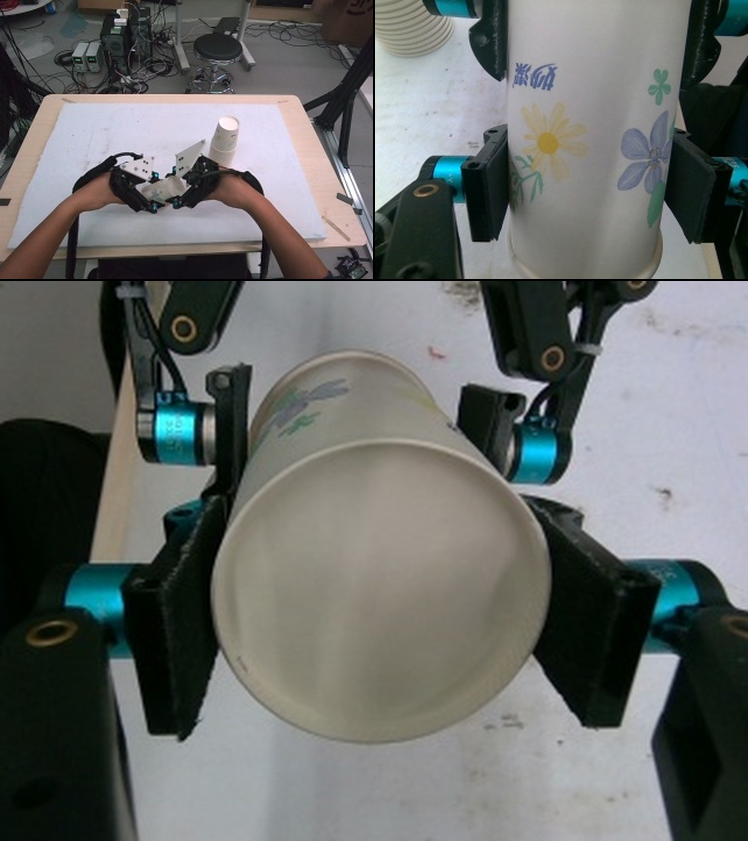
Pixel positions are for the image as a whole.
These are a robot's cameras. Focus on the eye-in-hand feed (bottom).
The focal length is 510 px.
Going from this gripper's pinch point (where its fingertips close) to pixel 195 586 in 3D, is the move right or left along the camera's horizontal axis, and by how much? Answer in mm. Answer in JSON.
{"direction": "left", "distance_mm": 27}

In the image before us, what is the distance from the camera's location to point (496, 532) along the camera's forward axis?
78 millimetres

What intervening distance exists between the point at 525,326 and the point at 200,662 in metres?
0.10

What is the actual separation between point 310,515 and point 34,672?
0.04 metres

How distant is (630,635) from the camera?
0.08 meters

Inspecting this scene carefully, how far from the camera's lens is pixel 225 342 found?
10.14 inches

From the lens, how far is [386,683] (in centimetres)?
8.9

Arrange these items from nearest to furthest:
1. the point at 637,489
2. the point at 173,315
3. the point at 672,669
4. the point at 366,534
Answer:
the point at 366,534, the point at 173,315, the point at 672,669, the point at 637,489

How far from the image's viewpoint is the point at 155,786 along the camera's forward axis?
178 millimetres

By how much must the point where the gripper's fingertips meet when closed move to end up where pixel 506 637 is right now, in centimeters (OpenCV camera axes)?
(2.4, 0.6, -2.6)

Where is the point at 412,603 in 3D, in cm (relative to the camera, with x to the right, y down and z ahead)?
(0.6, 0.7, 8.3)

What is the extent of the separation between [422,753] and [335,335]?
0.694ft

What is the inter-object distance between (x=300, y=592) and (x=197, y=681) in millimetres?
24

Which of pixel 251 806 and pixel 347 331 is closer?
pixel 251 806

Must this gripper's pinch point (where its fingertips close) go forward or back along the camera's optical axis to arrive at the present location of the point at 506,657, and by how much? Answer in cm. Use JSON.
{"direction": "back", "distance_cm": 2.5}

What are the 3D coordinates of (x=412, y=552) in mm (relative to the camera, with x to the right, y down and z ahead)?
(6, -1, 79)

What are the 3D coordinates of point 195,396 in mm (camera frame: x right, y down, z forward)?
(-88, -81, 243)

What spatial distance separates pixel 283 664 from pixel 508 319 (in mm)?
92

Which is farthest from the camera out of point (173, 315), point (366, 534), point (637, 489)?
point (637, 489)

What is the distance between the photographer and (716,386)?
30.5 cm

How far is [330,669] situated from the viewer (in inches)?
3.41

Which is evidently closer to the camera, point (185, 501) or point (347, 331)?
point (185, 501)

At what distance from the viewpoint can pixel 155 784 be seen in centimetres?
17.8

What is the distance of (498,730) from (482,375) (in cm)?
18.1

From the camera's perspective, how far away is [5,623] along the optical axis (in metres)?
0.25

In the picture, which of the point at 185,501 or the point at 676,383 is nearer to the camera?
the point at 185,501

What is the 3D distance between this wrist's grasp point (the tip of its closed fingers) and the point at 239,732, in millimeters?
109
